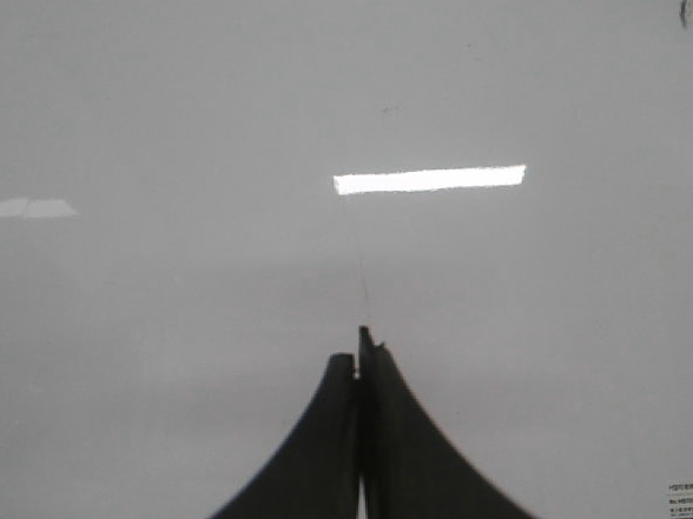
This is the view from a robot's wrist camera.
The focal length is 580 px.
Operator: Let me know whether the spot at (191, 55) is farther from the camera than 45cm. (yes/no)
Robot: No.
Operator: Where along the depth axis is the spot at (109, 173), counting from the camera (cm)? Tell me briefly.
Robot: Estimated at 32.4cm.
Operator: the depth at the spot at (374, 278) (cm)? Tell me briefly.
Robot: Roughly 31.9cm.
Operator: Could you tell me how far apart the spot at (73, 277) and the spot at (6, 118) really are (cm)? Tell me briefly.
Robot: roughly 9.6cm
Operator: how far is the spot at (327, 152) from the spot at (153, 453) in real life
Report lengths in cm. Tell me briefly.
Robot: I'd say 19.7cm.
